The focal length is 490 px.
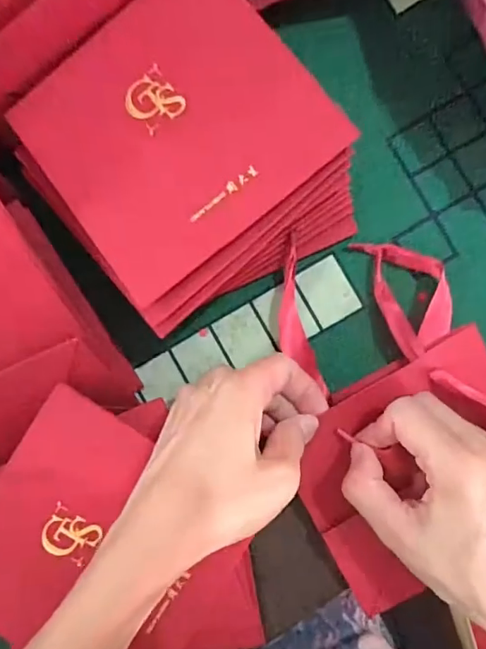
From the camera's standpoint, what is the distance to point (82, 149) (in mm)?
289

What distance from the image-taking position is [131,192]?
0.278 m

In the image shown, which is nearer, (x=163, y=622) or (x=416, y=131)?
(x=163, y=622)

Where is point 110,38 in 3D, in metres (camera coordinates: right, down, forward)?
(-0.071, -0.153, 0.305)

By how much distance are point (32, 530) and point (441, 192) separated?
31.7cm

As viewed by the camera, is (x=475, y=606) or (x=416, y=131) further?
(x=416, y=131)

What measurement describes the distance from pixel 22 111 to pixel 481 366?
0.296 metres

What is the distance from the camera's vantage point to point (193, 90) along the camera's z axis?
0.288m

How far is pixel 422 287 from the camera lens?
0.312 metres

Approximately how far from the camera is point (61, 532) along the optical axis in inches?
10.79

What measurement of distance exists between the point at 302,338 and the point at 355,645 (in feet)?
0.794

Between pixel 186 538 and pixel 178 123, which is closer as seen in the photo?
pixel 186 538

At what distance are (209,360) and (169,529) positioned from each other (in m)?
0.145

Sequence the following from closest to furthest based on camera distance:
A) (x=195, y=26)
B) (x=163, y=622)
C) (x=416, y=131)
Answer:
(x=163, y=622)
(x=195, y=26)
(x=416, y=131)

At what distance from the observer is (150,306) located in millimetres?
267

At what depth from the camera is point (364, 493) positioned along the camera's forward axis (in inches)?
9.85

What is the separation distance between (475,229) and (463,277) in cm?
3.0

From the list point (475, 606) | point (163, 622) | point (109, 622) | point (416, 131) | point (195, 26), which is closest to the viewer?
point (109, 622)

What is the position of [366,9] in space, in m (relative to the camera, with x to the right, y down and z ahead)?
(0.081, -0.199, 0.348)

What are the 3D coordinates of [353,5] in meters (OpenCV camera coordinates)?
(0.073, -0.202, 0.350)

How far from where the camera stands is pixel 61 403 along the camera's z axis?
28.3 cm

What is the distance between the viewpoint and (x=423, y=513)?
0.776 feet

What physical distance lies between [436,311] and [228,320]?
131mm
